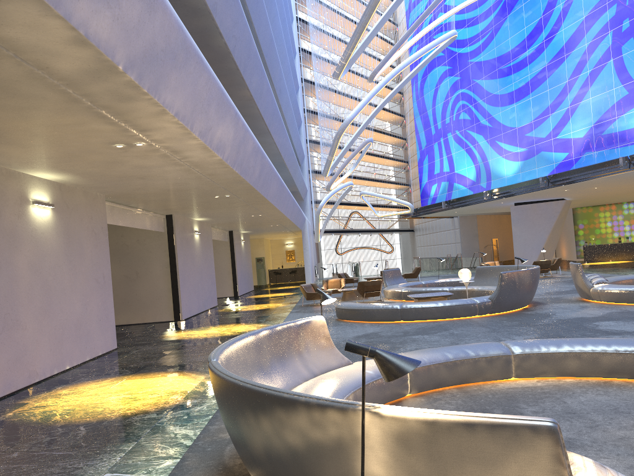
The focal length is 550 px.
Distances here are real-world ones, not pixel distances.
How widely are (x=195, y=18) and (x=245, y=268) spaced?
2083cm

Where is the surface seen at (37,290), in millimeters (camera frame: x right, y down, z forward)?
(-4667, 571, 9161)

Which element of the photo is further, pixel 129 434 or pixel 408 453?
pixel 129 434

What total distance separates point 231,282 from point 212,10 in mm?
20073

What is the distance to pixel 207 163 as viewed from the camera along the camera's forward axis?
962 cm

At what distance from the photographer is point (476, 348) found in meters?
6.62

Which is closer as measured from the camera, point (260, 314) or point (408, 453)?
point (408, 453)

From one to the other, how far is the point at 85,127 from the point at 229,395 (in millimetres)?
4719

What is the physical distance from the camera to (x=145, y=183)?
1114 centimetres

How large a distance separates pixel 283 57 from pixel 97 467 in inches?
976

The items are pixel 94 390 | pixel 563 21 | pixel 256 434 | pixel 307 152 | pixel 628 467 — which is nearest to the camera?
pixel 256 434

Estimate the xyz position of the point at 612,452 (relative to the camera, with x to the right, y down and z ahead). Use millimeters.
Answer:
(2239, 1483, 4157)

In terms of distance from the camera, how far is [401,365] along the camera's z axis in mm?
2260

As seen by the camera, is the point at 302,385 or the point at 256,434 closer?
the point at 256,434

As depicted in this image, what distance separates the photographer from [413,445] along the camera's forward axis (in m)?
2.27

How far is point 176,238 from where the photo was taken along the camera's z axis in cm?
1768

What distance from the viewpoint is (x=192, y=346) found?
38.2 feet

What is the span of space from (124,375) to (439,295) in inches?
337

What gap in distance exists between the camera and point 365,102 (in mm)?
25587

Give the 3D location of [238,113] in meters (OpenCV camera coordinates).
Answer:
(-1.33, -2.43, 9.28)

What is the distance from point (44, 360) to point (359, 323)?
6.91 m

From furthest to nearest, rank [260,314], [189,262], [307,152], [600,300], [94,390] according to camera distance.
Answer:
[307,152], [189,262], [260,314], [600,300], [94,390]

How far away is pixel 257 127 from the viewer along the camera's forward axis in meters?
20.6
